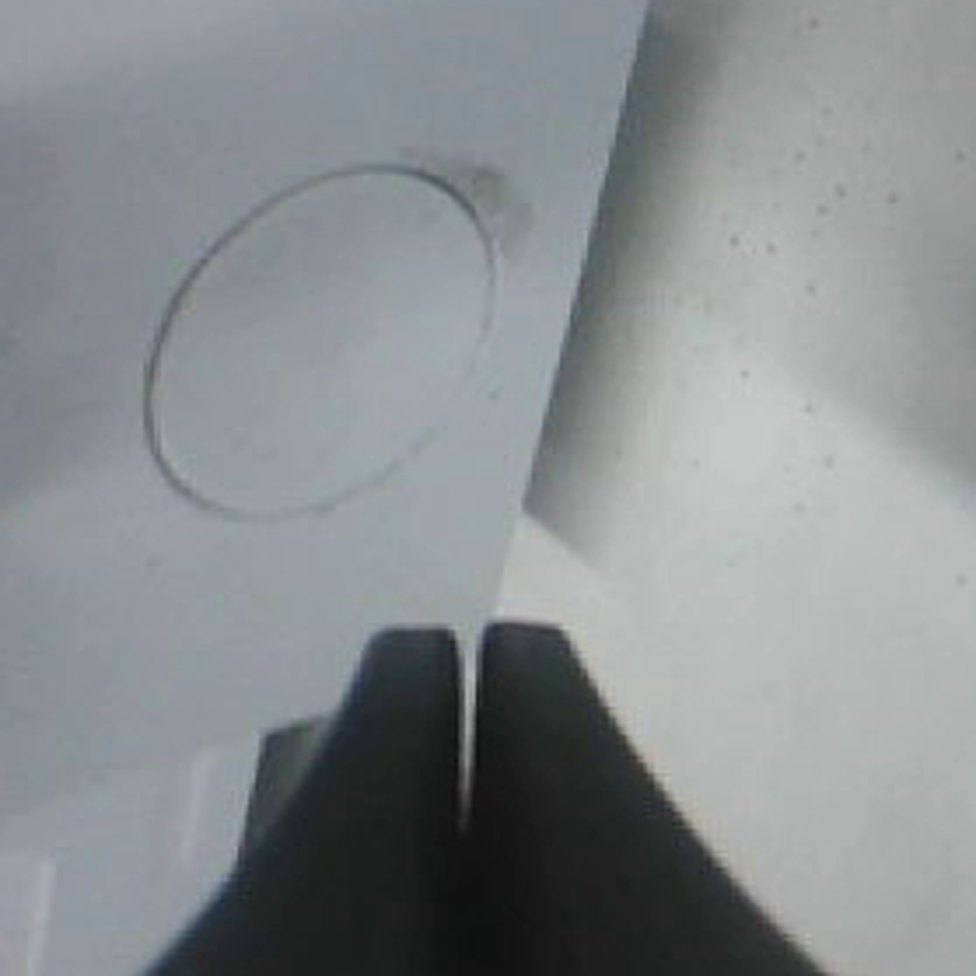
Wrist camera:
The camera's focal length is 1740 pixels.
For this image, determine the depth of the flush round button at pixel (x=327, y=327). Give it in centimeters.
I'd say 15.0 centimeters.
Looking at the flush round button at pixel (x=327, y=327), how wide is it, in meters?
The flush round button at pixel (x=327, y=327): about 0.034 meters.
